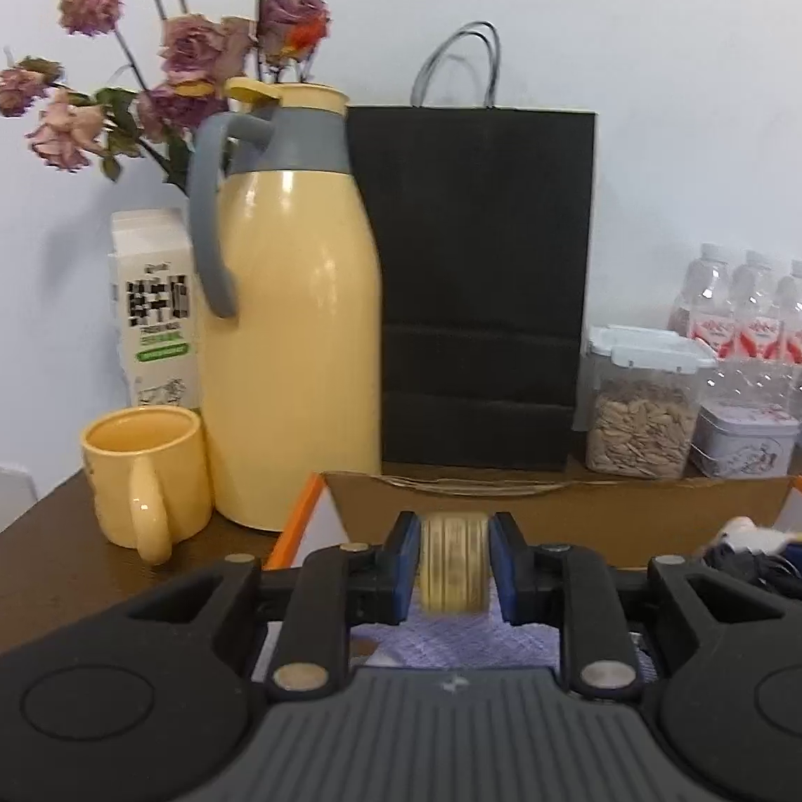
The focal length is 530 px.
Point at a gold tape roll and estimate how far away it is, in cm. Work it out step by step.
Location: (453, 561)
Edge pixels: (452, 512), (452, 616)
Size in pixels = 616 - 512 = 104 px
Actual size: about 2.6 cm
Distance = focal length * actual size / size in pixels = 530 * 2.6 / 104 = 13.2 cm
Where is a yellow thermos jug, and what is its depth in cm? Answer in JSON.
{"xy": [292, 346], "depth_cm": 32.3}
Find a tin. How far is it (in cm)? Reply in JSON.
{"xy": [745, 445], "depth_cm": 45.4}
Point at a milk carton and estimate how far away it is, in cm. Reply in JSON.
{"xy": [154, 304], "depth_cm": 39.4}
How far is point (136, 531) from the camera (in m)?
0.264
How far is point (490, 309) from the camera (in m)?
0.451
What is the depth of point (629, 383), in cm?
44.7
